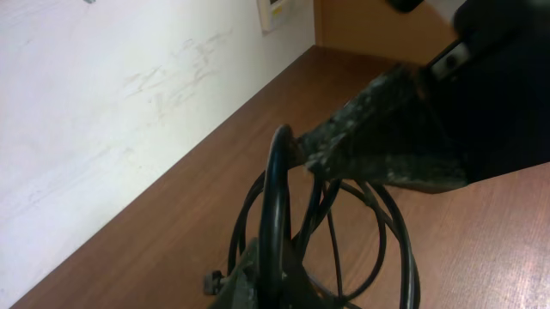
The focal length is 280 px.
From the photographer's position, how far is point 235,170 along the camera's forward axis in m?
0.570

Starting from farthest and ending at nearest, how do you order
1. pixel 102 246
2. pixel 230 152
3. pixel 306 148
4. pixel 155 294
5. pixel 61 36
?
pixel 230 152
pixel 102 246
pixel 155 294
pixel 61 36
pixel 306 148

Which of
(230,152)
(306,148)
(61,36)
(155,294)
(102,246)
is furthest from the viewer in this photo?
(230,152)

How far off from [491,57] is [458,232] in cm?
39.3

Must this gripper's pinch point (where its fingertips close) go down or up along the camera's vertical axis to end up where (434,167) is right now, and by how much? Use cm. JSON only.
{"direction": "up", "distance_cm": 2.8}

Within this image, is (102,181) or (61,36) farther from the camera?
(102,181)

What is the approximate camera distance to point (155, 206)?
1.757ft

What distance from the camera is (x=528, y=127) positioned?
0.103 meters

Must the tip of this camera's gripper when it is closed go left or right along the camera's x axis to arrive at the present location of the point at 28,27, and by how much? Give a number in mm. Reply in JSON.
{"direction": "left", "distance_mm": 305}

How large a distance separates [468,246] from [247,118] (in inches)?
19.74

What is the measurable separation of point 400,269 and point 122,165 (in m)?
0.492

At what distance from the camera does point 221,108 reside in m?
0.663

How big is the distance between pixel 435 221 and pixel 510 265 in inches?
4.00

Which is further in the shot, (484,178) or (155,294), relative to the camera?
(155,294)

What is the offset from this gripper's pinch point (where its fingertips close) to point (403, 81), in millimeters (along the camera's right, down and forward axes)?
(62, -69, 38)

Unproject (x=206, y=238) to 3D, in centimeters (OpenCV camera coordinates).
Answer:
(-11.7, 14.1, 47.3)

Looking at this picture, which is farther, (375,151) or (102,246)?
(102,246)

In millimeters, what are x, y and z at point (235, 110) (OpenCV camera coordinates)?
(-102, -113, 706)

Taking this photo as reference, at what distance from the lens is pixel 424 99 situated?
0.444 feet

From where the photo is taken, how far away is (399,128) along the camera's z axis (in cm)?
12.6

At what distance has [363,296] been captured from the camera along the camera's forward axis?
375 millimetres

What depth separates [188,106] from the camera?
22.95 inches

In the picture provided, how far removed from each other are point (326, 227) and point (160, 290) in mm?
275

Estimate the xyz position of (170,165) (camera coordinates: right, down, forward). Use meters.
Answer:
(-0.226, 0.022, 0.599)

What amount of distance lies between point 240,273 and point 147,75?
19.70 inches

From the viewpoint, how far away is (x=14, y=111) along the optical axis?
0.359 metres

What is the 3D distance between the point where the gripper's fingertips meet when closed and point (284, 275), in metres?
0.028
